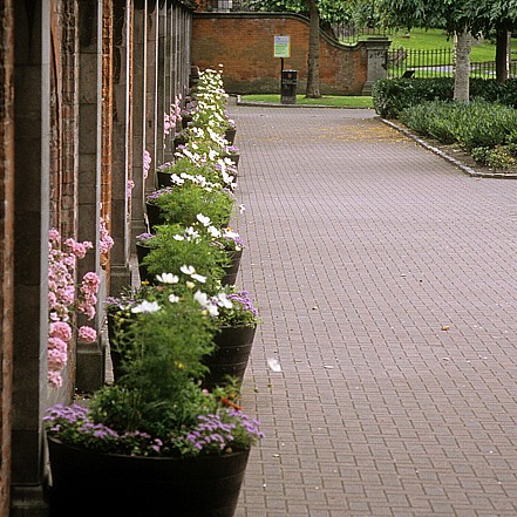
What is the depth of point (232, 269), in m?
12.297
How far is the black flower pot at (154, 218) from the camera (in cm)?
1466.8
